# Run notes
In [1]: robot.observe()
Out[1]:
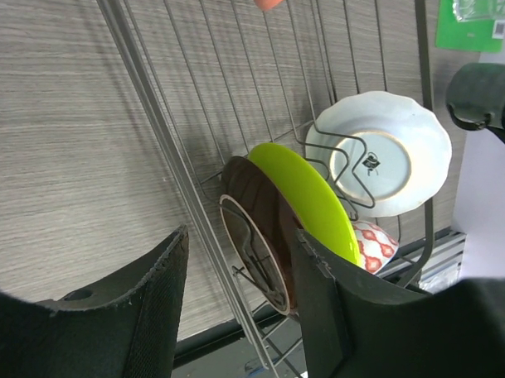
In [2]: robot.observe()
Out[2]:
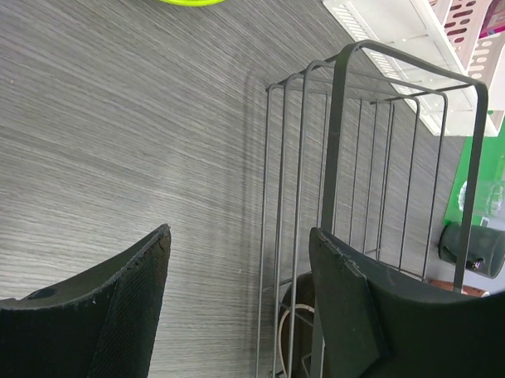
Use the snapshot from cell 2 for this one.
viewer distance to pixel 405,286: 7.9 cm
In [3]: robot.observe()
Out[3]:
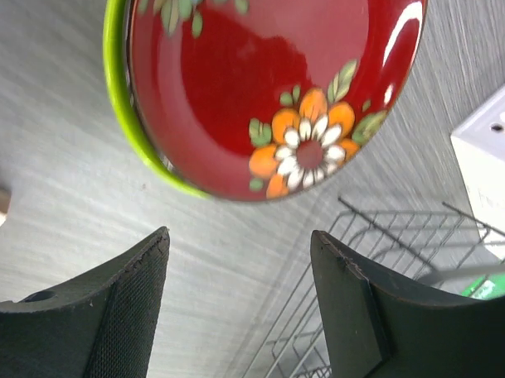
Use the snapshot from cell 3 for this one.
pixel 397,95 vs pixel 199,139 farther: Pixel 397,95
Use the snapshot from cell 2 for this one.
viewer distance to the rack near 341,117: 19.8 cm
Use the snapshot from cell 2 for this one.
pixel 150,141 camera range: 24.2 cm
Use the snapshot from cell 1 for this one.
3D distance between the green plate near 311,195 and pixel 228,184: 6.5 cm
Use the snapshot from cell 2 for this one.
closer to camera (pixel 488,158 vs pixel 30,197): Pixel 30,197
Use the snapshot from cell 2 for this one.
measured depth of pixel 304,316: 29.1 cm
